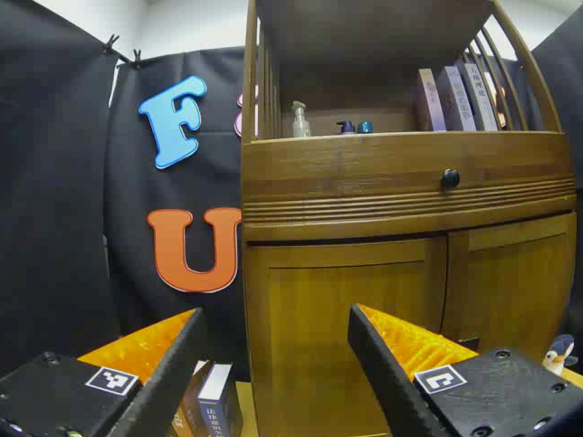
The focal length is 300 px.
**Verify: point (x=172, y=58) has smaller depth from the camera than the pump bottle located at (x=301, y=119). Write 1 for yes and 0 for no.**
0

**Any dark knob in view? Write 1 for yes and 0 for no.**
1

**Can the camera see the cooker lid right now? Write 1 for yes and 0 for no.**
0

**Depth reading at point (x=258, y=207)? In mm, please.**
375 mm from the camera.

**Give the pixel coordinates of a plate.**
I'd need a view that shows the plate, and this one doesn't.

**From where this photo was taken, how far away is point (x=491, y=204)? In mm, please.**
Roughly 345 mm from the viewpoint.

